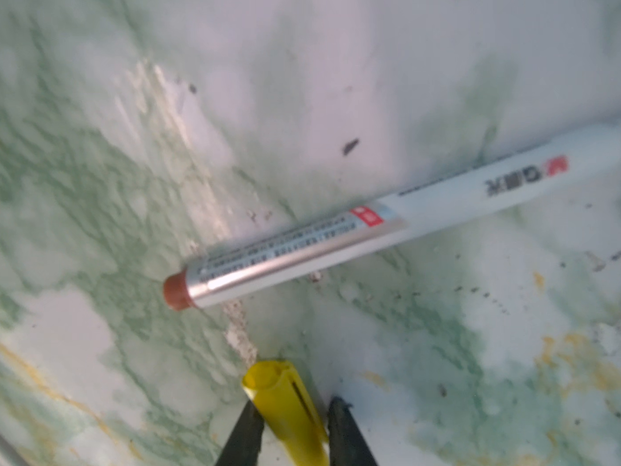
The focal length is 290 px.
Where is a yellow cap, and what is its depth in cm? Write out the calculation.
Location: (271, 383)
Edge pixels: (272, 431), (313, 405)
Apparent size = sqrt((313 - 272)**2 + (431 - 405)**2) = 49 px
Physical size ~ 1.4 cm
Distance from the camera = focal length * physical size / apparent size = 290 * 1.4 / 49 = 8.3 cm
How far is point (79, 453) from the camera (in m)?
0.110
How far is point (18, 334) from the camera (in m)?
0.091
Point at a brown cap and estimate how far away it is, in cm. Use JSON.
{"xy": [177, 297], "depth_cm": 7.2}
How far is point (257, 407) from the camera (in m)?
0.083
